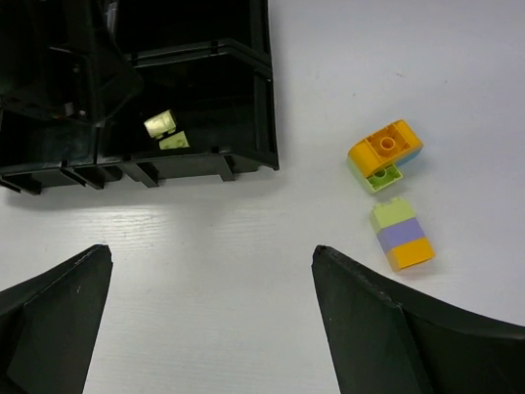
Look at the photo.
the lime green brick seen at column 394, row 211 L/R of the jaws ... right
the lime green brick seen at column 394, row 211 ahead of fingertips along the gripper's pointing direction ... 14 cm
